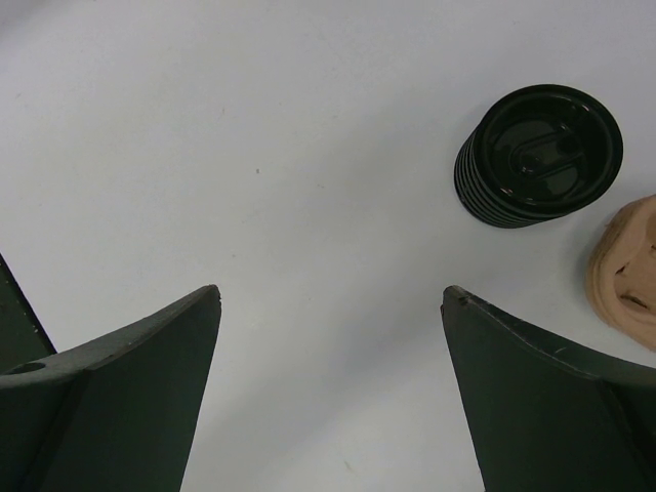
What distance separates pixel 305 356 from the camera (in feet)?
1.13

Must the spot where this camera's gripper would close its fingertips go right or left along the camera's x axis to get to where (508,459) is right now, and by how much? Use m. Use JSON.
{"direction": "right", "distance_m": 0.043}

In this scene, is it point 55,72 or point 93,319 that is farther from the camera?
point 55,72

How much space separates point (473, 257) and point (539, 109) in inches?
4.94

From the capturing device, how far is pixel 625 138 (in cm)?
34.2

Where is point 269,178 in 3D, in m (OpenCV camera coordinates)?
(-0.058, -0.064, 0.366)

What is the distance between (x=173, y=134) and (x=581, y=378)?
0.39 metres

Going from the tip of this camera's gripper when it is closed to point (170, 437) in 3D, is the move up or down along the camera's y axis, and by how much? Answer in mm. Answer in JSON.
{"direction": "down", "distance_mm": 33}

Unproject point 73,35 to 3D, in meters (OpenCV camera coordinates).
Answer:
(-0.265, -0.218, 0.404)

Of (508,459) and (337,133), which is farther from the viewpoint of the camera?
(337,133)

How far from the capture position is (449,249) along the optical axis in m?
0.34

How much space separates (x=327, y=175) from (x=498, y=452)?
0.29 metres

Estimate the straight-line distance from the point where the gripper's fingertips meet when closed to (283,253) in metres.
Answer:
0.21

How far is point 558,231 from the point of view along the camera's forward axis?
337mm

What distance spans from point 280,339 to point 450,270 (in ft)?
0.52

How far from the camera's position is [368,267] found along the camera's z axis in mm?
348

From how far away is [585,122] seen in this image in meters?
0.26

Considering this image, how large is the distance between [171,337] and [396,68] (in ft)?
1.11

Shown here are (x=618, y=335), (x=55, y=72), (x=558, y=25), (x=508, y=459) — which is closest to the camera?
(x=508, y=459)

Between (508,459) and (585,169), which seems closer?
(508,459)

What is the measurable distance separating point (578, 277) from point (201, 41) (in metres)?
0.41

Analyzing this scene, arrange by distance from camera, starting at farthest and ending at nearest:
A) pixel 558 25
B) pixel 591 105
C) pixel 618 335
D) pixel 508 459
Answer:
pixel 558 25 → pixel 618 335 → pixel 591 105 → pixel 508 459

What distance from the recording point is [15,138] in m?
0.40

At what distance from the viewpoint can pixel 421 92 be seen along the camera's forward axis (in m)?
0.36

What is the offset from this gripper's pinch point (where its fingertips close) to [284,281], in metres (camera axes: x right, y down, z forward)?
(-0.041, 0.012, 0.204)

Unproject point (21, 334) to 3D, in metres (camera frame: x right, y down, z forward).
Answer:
(-0.288, 0.079, 0.366)

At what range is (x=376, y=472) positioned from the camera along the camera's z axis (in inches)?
12.88
